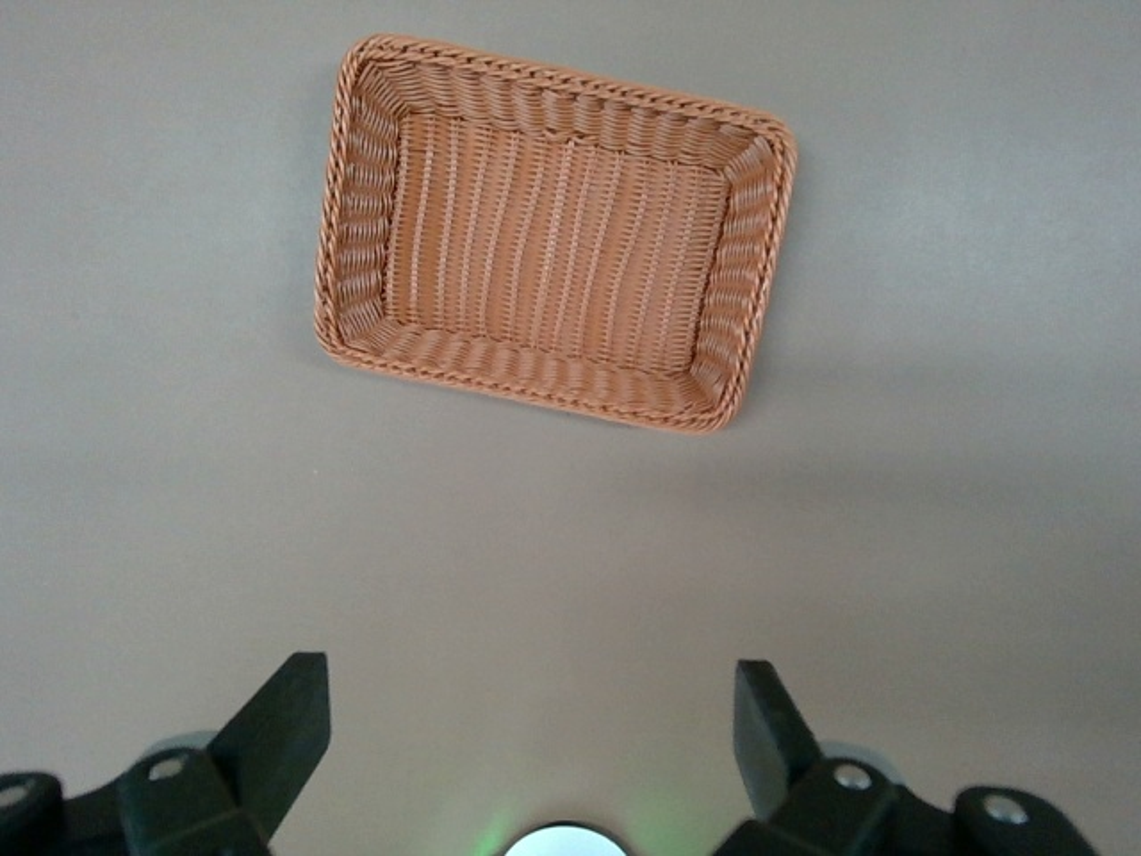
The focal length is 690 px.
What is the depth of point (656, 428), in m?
0.56
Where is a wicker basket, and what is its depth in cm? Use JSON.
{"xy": [548, 236], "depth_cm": 57.9}
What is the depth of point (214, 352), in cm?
60.9
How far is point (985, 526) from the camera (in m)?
0.63
